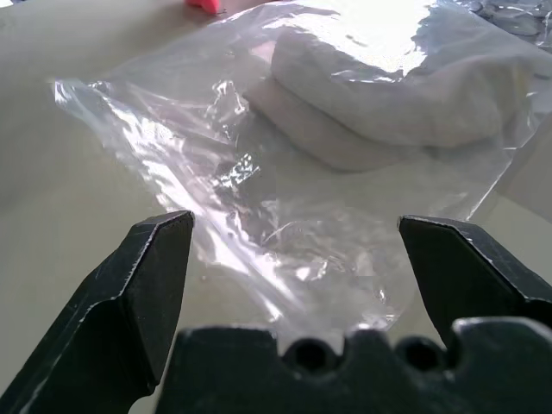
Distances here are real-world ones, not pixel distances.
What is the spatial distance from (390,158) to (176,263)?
0.543 ft

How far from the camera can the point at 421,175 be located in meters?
0.202

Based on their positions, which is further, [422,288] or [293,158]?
[293,158]

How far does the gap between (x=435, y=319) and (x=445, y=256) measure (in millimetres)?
16

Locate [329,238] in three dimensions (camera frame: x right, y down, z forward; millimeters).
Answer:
(30, 17, 177)

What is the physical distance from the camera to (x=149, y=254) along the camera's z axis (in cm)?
6.8

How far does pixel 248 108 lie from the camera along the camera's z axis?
0.249m

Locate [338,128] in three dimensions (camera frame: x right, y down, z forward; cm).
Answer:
(4.3, -5.0, 22.2)

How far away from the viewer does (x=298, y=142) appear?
0.223 metres

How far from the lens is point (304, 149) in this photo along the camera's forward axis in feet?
0.721

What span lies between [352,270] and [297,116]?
116 mm

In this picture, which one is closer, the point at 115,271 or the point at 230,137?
the point at 115,271

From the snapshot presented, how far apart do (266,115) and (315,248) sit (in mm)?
111

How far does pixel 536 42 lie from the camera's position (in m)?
0.296

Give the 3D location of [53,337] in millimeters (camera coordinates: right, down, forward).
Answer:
(-34, 20, 52)

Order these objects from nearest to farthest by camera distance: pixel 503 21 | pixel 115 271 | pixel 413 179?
1. pixel 115 271
2. pixel 413 179
3. pixel 503 21

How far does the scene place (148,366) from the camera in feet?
0.206

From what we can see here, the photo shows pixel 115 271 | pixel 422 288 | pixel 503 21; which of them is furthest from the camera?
pixel 503 21

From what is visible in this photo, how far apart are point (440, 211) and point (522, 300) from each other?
0.473 feet

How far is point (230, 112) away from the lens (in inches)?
9.78

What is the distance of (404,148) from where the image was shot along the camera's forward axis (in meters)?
0.215

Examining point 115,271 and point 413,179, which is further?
point 413,179

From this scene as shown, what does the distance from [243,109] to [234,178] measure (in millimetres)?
65
